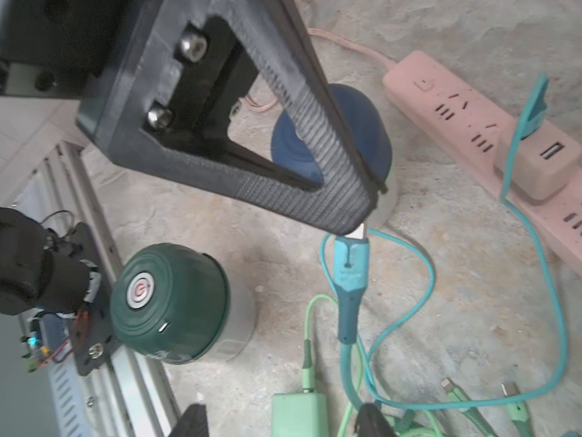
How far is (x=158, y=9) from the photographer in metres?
0.096

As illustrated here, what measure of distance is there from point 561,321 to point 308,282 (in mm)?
191

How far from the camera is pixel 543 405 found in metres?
0.237

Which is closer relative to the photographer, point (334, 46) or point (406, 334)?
point (406, 334)

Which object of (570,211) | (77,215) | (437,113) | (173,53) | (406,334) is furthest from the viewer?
(77,215)

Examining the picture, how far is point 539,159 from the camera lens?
8.63 inches

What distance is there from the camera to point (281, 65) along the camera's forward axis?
0.309 ft

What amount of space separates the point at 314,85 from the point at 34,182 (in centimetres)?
70.8

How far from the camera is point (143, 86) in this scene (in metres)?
0.106

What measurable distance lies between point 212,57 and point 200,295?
0.636ft

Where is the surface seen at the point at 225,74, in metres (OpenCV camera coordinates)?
(-0.023, -0.046, 0.120)

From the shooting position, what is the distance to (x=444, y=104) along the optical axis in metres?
0.312

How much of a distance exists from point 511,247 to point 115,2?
0.964ft

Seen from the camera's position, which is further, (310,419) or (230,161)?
(310,419)

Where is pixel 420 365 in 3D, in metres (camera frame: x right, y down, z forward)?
(0.099, 0.105, 0.273)

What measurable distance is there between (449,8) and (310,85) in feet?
1.236

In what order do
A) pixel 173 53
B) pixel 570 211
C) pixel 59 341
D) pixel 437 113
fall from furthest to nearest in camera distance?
1. pixel 59 341
2. pixel 437 113
3. pixel 570 211
4. pixel 173 53

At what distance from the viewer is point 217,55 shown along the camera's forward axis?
10.9 centimetres

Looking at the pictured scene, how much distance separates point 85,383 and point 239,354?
20.6cm

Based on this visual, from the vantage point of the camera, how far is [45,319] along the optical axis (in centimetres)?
44.4

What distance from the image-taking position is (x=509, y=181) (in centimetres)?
25.0

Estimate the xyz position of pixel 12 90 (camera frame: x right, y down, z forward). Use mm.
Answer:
(-86, -37, 105)
